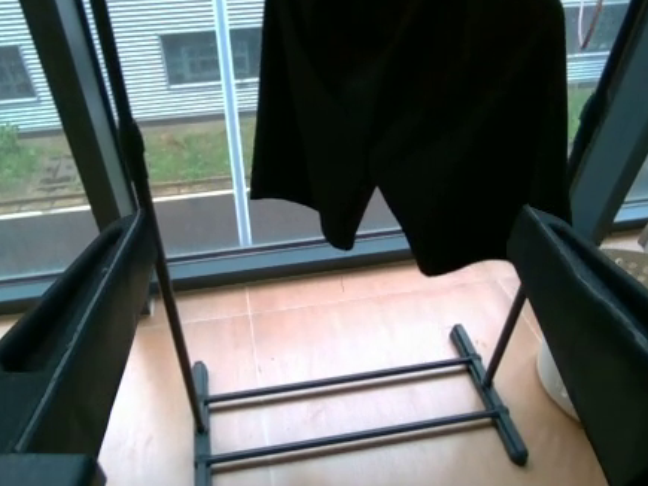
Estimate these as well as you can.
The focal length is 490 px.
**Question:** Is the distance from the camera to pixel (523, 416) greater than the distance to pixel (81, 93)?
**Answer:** yep

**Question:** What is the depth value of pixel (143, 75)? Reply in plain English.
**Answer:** 1.16 metres from the camera.

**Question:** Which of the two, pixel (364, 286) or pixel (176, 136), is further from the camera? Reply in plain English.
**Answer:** pixel (364, 286)

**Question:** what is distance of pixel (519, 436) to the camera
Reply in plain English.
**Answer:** It's roughly 1.20 metres from the lens.

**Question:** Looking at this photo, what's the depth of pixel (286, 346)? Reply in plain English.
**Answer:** Roughly 1.38 metres from the viewpoint.

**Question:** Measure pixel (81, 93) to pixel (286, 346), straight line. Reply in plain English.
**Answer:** ~0.83 metres

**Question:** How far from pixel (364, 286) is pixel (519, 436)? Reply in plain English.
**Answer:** It comes to 0.59 metres.

